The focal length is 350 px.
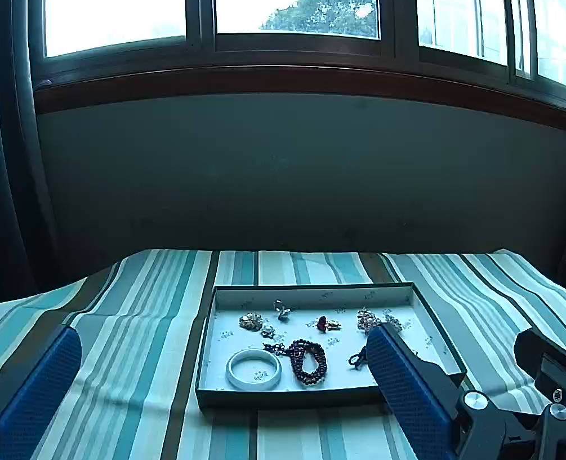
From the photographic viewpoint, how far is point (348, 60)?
2.819ft

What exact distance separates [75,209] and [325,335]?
81.4 centimetres

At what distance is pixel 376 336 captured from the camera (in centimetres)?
11.2

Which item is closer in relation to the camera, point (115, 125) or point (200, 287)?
point (200, 287)

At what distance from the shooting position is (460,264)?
71.6cm

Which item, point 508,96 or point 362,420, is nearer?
point 362,420

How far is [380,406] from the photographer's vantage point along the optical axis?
364 mm

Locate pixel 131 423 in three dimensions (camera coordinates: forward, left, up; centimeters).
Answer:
(31.4, 16.0, -21.8)

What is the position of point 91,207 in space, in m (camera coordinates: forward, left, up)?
(0.890, 0.550, 0.068)

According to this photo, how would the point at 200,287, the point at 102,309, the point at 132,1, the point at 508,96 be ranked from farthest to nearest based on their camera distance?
the point at 508,96 → the point at 132,1 → the point at 200,287 → the point at 102,309

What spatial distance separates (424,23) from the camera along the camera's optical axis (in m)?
0.924

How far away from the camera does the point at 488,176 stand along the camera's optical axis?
3.143ft

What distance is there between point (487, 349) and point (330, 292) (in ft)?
0.904

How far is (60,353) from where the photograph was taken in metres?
0.084

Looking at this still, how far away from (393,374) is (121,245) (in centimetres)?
99.4

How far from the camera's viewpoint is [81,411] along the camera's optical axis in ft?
1.023

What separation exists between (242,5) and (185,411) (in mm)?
1001

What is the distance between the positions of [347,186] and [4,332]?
86.1cm

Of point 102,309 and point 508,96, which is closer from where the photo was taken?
point 102,309

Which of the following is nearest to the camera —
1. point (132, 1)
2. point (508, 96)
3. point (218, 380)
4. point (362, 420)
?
point (362, 420)

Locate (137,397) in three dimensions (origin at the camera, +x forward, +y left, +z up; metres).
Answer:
(0.347, 0.164, -0.199)

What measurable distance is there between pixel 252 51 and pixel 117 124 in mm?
412

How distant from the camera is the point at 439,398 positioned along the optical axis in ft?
0.246
